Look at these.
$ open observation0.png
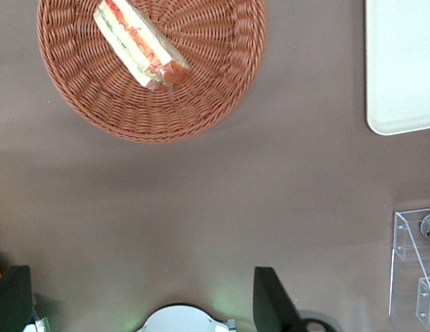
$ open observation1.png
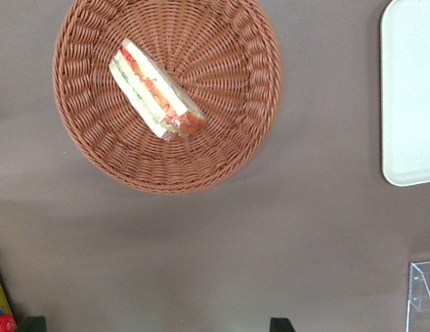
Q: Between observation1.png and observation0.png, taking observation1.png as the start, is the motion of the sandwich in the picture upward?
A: Yes.
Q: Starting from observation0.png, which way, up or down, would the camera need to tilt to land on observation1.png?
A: Up.
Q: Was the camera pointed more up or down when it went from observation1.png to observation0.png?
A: Down.
